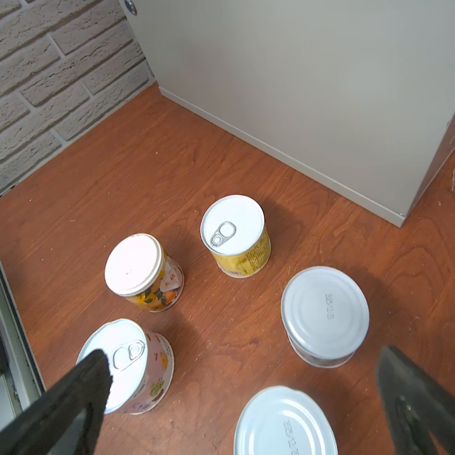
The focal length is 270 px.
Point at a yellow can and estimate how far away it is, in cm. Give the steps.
Position in the image: (232, 229)
Opposite edges: (225, 197), (244, 277)
Size in the image = sqrt((244 - 225)^2 + (277 - 197)^2) = 82 px
Actual size: about 9.4 cm
Distance from the camera = focal length * actual size / size in the image = 270 * 9.4 / 82 = 31.0 cm
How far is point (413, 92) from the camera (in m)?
0.212
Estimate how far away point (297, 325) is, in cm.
23.9
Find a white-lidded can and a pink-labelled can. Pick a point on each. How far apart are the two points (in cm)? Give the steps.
White-lidded can: at (324, 306), depth: about 24.3 cm
Pink-labelled can: at (139, 351), depth: about 25.8 cm
Difference in the image plane: about 17.7 cm
Depth difference = 25.8 - 24.3 = 1.5 cm
Straight-line distance = sqrt(difference in the image plane^2 + depth difference^2) = sqrt(17.7^2 + 1.5^2) = 17.8 cm
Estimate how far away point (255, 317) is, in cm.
31.0
